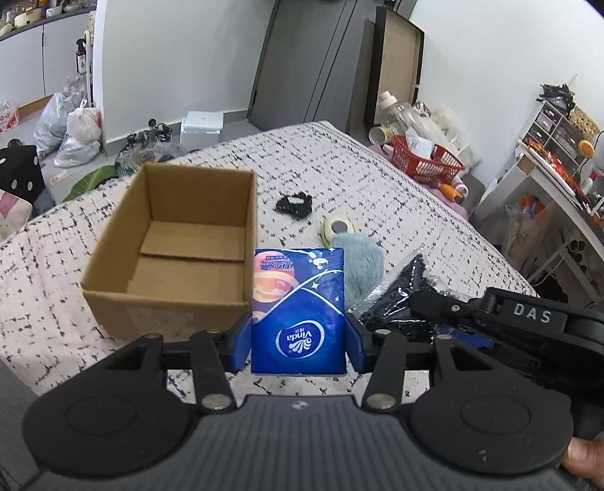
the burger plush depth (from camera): can't see any burger plush
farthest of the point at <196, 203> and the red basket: the red basket
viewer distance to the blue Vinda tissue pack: 0.133 m
